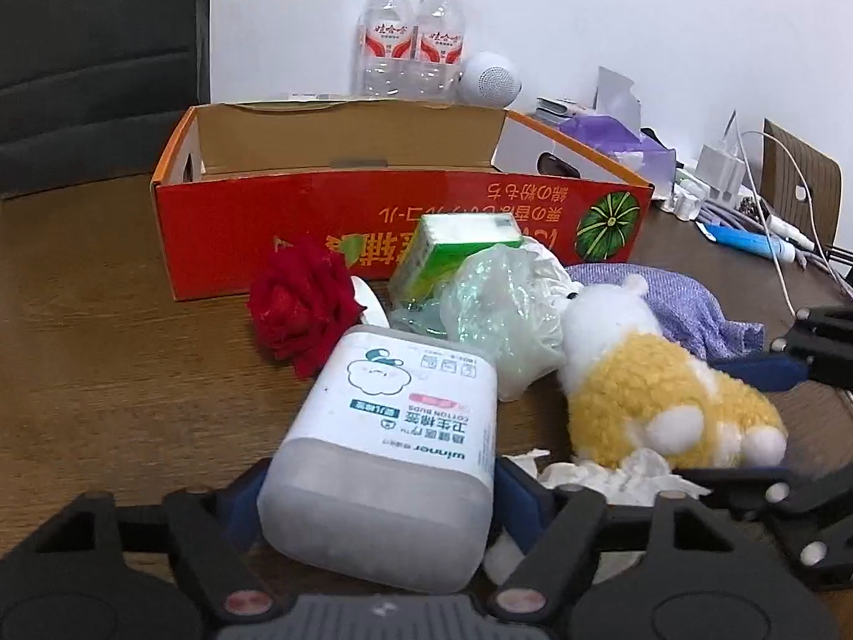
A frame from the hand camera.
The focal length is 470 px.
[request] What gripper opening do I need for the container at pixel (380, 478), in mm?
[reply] It's about 59 millimetres across.
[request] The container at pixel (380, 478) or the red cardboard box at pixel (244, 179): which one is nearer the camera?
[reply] That's the container.
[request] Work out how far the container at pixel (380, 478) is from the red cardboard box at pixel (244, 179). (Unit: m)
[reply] ~0.160 metres
